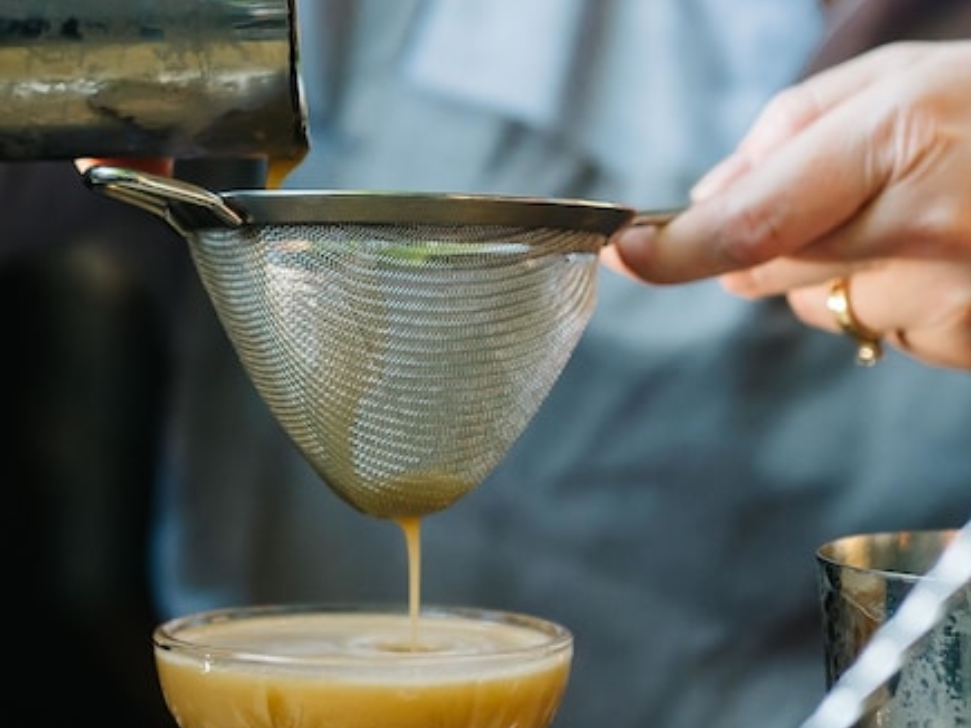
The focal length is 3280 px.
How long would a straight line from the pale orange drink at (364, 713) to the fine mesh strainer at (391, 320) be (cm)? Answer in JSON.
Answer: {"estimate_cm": 9.4}
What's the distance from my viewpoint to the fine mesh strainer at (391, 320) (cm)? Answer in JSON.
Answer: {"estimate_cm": 67.3}
